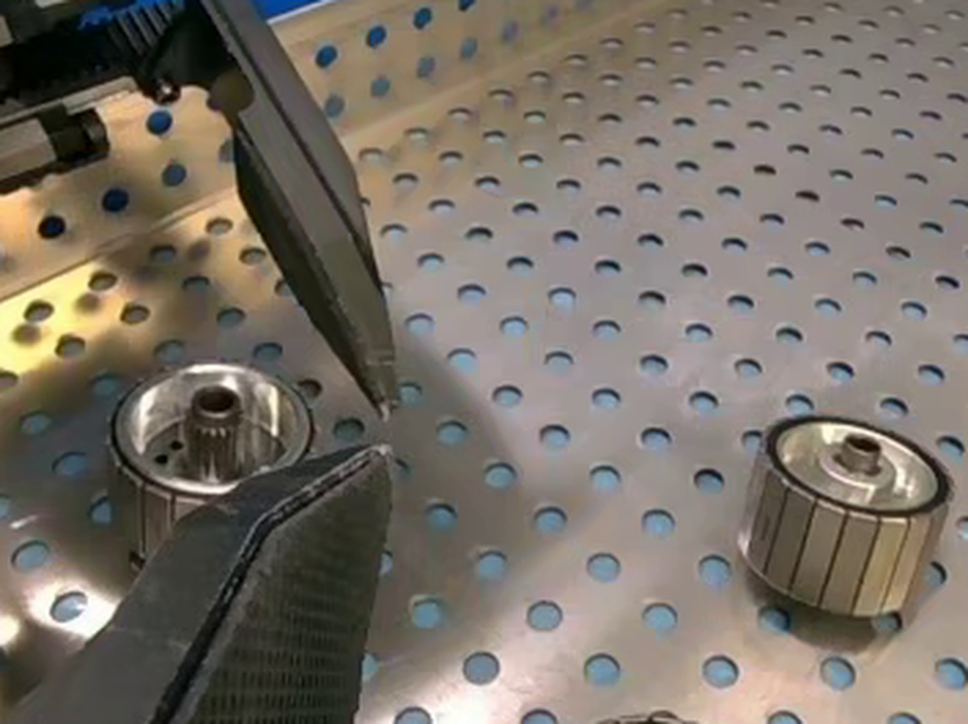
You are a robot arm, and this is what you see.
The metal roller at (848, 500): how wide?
3.5 cm
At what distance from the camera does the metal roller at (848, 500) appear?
19.5 cm
